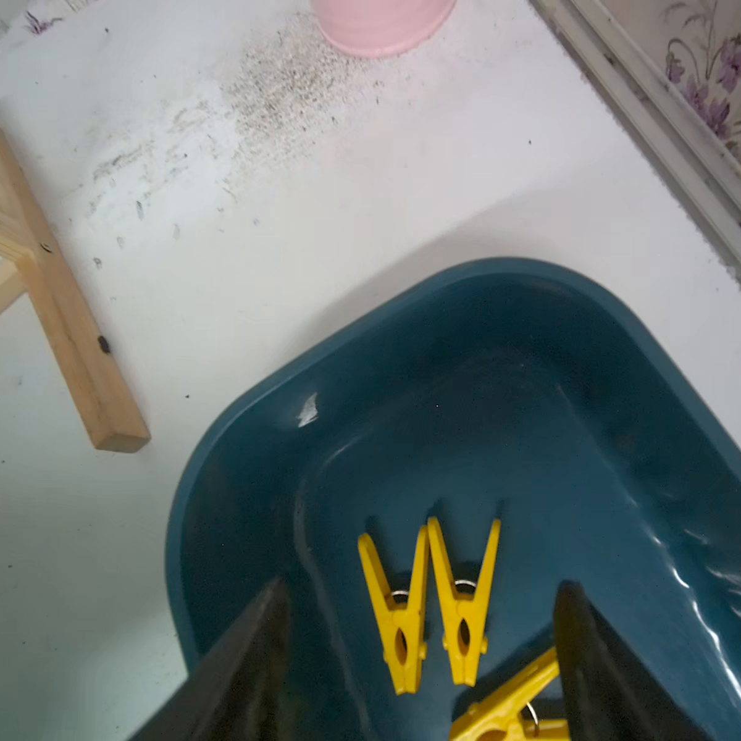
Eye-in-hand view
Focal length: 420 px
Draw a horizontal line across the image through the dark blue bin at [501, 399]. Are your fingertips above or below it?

below

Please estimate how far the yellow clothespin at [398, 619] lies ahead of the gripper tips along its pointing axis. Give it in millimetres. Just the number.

43

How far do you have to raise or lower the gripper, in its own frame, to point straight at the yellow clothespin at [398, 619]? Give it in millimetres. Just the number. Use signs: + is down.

68

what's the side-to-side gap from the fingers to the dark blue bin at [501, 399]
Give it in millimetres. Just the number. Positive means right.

36

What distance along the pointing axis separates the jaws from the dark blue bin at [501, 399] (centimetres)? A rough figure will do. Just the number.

10

